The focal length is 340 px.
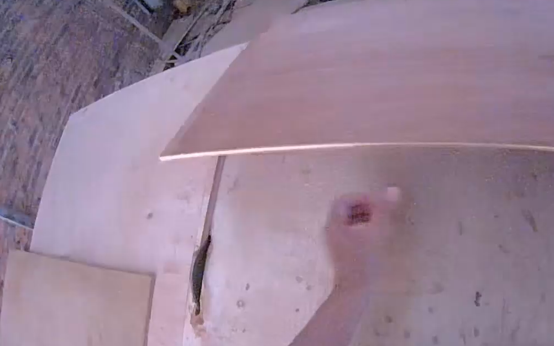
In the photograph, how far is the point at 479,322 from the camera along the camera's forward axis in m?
0.402

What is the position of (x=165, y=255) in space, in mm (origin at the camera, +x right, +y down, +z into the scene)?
(-255, 176, 725)

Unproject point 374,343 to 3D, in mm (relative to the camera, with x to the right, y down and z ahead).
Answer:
(147, 261, 461)

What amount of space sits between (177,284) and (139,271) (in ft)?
0.438

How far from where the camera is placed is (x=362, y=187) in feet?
1.927

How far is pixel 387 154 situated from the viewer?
22.78 inches

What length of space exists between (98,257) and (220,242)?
0.438 metres

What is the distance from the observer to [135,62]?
8.422 ft

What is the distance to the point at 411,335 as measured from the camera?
44.2cm

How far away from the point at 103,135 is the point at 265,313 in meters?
0.844

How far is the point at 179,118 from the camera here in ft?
2.720

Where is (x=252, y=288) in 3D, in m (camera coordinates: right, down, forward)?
(-0.050, 0.211, 0.606)

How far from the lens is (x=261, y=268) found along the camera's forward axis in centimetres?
62.0

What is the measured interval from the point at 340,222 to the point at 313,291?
205mm

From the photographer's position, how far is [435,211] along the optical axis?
0.510 meters

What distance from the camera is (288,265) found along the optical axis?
1.961 feet
